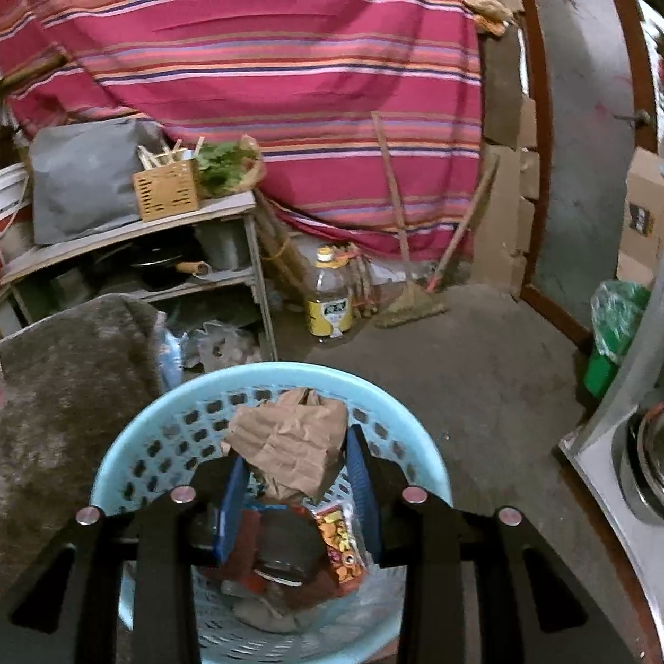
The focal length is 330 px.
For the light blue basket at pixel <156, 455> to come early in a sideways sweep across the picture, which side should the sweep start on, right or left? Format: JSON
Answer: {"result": "left"}
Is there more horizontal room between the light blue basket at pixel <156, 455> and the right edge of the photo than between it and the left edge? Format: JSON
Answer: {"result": "yes"}
